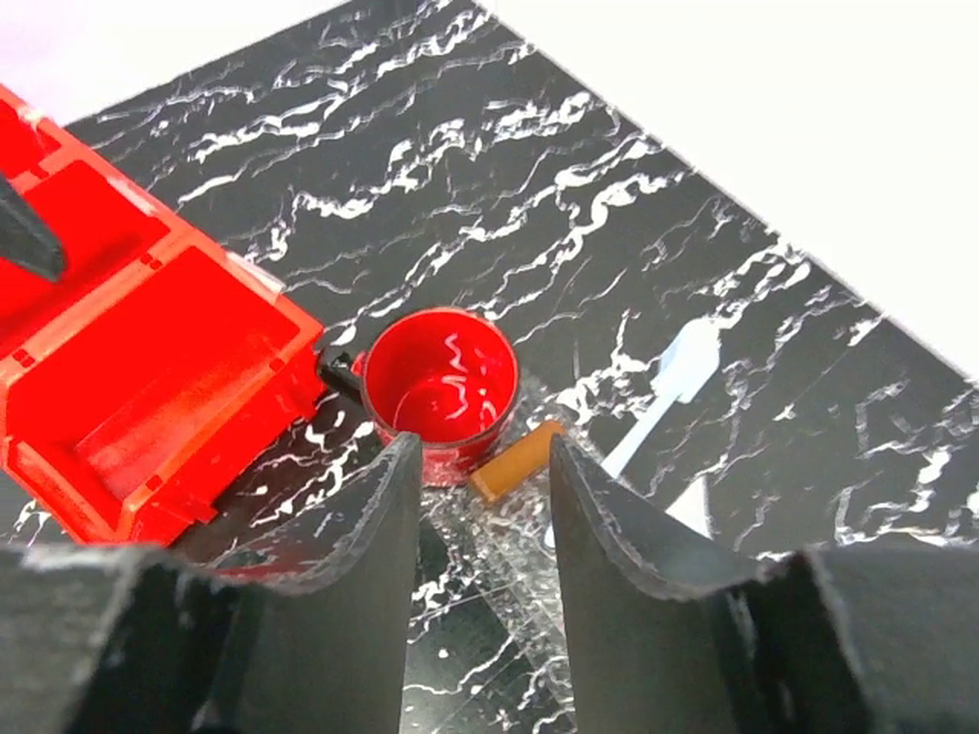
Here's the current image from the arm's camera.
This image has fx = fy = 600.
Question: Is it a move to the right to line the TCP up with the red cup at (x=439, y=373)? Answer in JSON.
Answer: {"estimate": false}

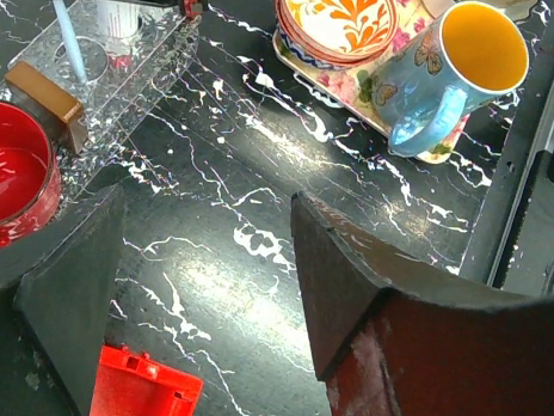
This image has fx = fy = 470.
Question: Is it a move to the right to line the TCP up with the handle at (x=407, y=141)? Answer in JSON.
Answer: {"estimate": true}

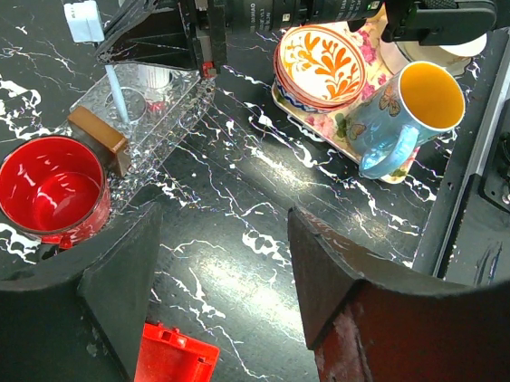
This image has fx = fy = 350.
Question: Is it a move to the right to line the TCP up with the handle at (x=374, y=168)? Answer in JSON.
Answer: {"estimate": true}

